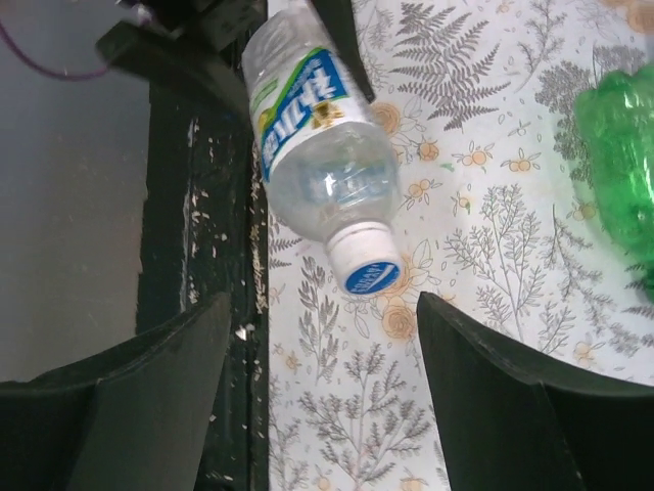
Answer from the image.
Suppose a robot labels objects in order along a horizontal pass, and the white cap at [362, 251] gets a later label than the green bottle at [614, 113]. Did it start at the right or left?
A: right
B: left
A: right
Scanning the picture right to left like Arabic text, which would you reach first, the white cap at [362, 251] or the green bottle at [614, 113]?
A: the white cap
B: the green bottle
B: the green bottle
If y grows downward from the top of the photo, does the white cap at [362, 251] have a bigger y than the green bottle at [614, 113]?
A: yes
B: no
A: yes
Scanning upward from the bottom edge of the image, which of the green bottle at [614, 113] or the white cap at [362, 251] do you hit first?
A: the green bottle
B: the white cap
B: the white cap
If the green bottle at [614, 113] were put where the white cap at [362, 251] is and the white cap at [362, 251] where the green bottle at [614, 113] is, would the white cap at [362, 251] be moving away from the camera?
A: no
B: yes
B: yes
